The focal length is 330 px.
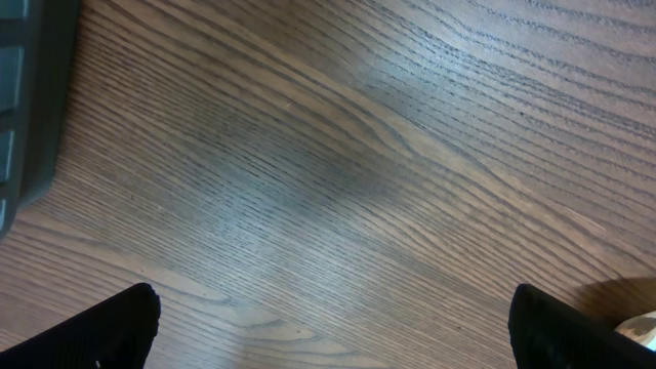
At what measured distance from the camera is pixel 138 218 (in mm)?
211

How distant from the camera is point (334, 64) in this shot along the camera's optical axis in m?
0.17

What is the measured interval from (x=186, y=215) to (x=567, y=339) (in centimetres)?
19.8

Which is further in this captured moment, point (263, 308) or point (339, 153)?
point (263, 308)

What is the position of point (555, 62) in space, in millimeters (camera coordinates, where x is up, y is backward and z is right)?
(62, -165, 113)

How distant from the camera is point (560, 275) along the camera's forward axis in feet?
0.70

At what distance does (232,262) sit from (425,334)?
0.482 ft

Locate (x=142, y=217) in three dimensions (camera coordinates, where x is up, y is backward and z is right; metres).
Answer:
(-0.020, -0.211, -0.119)

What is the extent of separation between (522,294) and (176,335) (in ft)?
0.82

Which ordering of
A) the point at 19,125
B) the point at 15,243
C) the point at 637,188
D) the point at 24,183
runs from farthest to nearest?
1. the point at 15,243
2. the point at 637,188
3. the point at 24,183
4. the point at 19,125

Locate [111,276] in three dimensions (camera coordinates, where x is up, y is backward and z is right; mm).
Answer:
(-63, -230, -153)

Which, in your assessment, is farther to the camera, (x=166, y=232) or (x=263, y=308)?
(x=263, y=308)

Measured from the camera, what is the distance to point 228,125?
18.5cm

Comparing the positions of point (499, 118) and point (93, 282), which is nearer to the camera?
point (499, 118)

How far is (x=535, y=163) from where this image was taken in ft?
0.61

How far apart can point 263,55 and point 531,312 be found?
156 millimetres

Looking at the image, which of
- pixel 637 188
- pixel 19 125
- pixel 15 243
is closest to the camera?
pixel 19 125

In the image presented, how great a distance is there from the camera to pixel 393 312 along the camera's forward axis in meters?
0.23

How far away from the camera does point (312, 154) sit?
18.9 centimetres

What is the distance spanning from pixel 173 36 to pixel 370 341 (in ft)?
0.76

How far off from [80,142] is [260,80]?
0.377 feet

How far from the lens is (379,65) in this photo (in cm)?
16.9

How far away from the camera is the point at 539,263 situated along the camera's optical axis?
0.21 metres
